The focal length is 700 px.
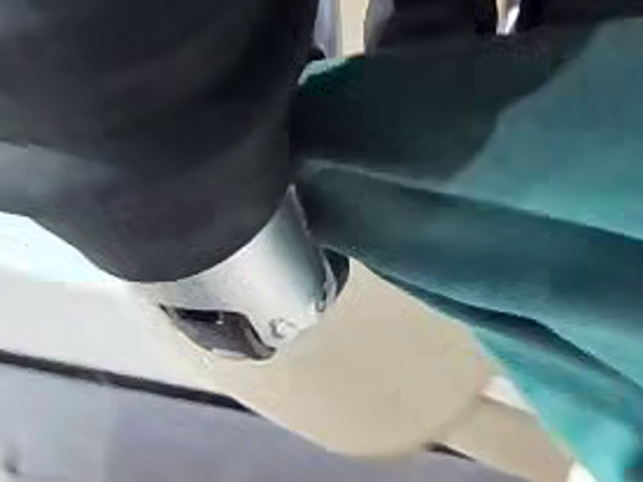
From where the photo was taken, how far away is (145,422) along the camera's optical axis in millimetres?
508

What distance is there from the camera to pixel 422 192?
0.306ft

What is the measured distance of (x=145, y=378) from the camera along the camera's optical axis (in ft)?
1.791

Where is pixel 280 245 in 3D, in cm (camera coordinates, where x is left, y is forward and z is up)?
(0.5, 8.9, 0.0)

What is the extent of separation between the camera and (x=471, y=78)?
3.49 inches

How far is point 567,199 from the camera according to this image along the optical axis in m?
0.082

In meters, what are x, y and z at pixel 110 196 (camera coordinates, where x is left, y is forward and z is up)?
(0.021, 0.069, 0.004)

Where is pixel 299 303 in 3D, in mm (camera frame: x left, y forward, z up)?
(3, 97, -8)

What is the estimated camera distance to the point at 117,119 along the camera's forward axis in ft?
0.199

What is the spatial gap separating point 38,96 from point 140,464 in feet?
1.516

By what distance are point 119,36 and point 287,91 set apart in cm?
2.4

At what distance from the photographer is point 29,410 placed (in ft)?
1.617

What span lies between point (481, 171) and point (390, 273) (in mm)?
22

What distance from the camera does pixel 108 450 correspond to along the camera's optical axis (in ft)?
1.583

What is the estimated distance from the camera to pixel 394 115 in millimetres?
91
